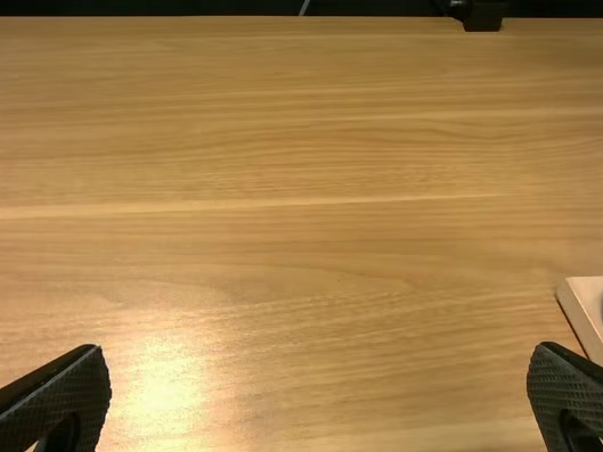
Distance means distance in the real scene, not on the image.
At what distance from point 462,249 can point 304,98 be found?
0.213 m

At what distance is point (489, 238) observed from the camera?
0.954 feet

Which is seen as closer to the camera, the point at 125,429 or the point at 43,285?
the point at 125,429

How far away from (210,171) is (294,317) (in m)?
0.142

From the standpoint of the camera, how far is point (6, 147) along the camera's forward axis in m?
0.351

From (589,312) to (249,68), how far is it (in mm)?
370

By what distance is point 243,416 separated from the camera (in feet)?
0.681

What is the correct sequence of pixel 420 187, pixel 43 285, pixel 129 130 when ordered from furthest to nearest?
1. pixel 129 130
2. pixel 420 187
3. pixel 43 285

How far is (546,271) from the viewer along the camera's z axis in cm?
27.2

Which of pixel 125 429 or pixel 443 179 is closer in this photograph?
pixel 125 429

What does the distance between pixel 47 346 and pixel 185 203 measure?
12.1 cm

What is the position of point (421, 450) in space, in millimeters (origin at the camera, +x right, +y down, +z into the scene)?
(53, 100, 197)

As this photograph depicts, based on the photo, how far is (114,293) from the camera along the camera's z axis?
0.837 ft

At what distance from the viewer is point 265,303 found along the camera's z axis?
0.252 m

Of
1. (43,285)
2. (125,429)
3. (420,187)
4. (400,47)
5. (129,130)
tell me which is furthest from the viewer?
(400,47)

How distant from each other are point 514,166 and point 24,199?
0.362 m

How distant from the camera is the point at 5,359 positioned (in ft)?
0.741

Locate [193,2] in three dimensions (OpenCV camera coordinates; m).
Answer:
(-0.137, -0.284, 0.561)

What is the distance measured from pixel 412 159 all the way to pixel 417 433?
8.32 inches

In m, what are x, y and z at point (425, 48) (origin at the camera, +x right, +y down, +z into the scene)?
(0.143, -0.205, 0.503)

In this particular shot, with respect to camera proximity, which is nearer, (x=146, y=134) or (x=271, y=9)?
(x=146, y=134)

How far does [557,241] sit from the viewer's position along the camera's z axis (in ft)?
0.949

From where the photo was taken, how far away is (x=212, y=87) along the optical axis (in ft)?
1.399
